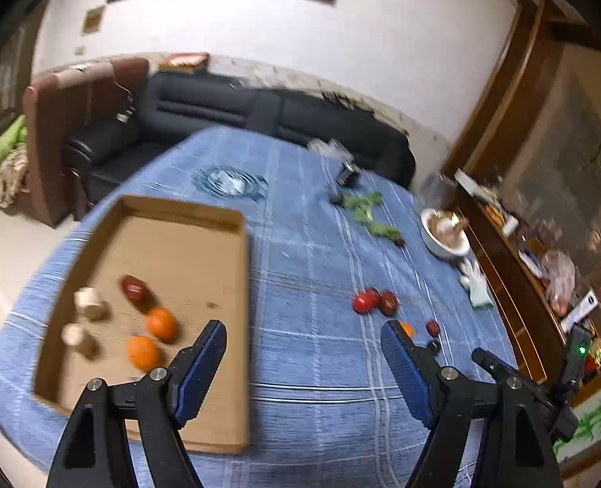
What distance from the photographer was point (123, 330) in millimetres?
195

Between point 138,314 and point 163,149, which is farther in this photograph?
point 163,149

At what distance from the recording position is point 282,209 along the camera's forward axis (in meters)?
0.460

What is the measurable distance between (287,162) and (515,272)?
86.9cm

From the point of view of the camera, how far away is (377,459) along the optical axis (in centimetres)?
17.5

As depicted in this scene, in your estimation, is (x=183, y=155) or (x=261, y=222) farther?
(x=183, y=155)

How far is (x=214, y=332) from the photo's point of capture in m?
0.096

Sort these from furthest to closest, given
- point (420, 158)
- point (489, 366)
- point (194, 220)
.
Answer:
point (420, 158), point (194, 220), point (489, 366)

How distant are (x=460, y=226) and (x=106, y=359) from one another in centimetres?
68.1

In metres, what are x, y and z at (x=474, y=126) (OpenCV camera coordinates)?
(1.068, -0.751, 1.107)

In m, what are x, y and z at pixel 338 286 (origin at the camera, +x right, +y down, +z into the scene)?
(0.057, 0.064, 0.358)

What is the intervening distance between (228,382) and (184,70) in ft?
5.572

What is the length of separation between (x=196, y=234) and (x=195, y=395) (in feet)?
0.977

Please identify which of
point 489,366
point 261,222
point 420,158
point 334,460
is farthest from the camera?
point 420,158

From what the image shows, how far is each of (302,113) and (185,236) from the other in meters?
1.208

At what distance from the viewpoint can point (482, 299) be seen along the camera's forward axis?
435 mm

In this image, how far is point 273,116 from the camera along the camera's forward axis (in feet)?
4.132

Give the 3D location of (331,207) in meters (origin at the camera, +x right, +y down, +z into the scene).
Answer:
(0.067, -0.080, 0.525)

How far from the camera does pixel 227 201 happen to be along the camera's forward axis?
1.389 feet

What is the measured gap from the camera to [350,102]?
1.367 meters

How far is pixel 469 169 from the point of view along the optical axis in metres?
1.092

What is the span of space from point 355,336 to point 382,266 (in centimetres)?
17.0

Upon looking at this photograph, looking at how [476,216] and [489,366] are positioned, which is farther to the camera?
[476,216]
